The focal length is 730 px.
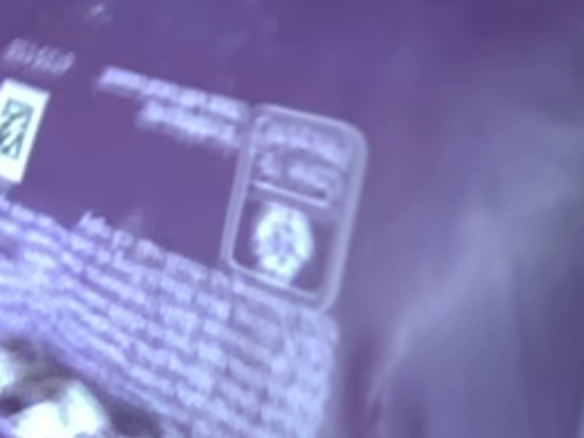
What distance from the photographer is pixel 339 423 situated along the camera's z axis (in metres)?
0.065

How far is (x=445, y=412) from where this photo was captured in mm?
59

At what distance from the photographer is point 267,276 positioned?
0.233ft

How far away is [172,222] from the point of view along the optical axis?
0.079m

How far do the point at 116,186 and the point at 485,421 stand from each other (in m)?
0.048

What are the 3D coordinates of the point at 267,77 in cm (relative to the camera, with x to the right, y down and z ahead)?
(-0.2, -1.3, 7.3)

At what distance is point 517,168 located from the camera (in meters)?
0.057

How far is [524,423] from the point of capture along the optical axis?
2.17 inches

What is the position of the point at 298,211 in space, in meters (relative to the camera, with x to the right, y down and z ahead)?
(0.001, -0.001, 0.069)

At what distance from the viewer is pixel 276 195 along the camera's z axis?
7.1cm

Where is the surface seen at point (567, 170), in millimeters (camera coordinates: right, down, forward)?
(21, -4, 55)

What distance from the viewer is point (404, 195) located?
63mm

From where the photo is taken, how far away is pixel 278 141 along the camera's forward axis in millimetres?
71
